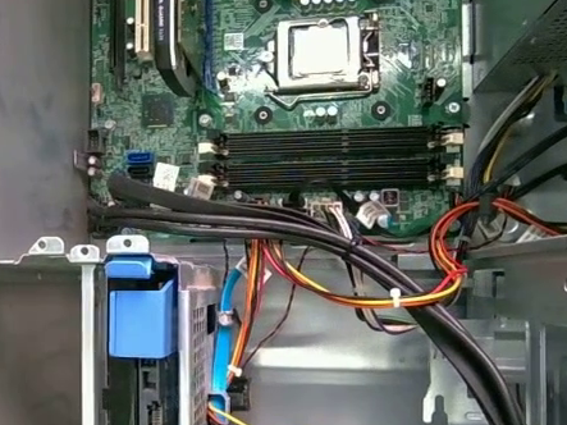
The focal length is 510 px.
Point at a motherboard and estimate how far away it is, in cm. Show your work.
Location: (300, 85)
Edge pixels: (91, 99), (462, 99)
Apparent span = 462 - 91 = 371 px
Real span: about 24.2 cm
Distance from the camera = focal length * real span / apparent span = 510 * 24.2 / 371 = 33.3 cm
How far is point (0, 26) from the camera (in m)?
0.25
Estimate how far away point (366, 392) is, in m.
0.34
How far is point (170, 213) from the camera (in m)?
0.27
